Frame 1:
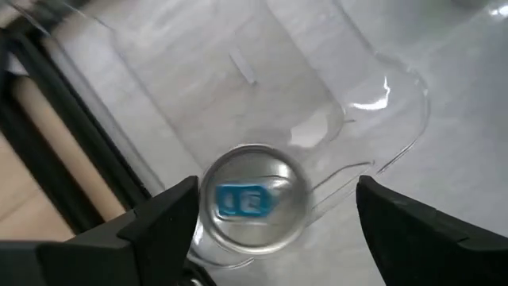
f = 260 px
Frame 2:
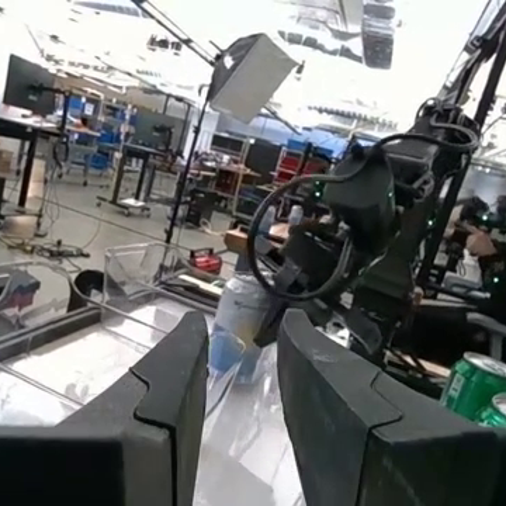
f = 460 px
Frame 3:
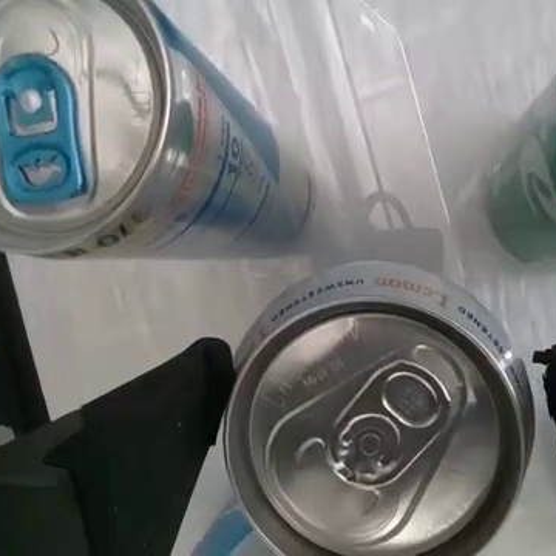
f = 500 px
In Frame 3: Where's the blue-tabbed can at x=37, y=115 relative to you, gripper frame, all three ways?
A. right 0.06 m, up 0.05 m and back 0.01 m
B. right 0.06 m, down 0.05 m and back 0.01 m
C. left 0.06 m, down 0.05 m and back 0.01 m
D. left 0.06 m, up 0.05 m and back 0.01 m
D
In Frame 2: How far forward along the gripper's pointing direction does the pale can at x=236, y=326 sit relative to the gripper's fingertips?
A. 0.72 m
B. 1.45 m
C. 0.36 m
C
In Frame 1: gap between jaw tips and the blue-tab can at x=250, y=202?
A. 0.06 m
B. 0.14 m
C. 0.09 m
B
